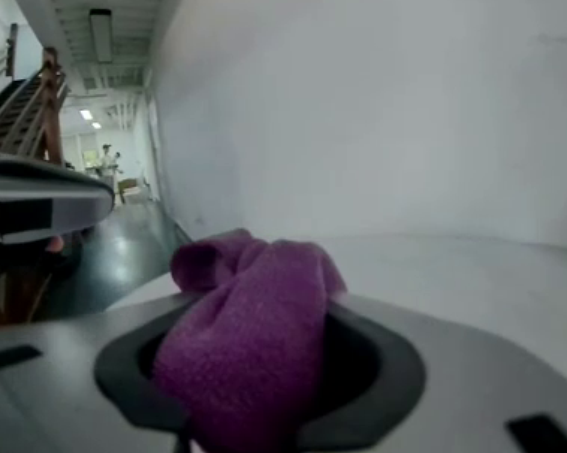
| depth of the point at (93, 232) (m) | 2.43 |
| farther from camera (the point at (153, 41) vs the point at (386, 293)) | point at (153, 41) |
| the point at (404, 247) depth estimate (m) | 0.37 |
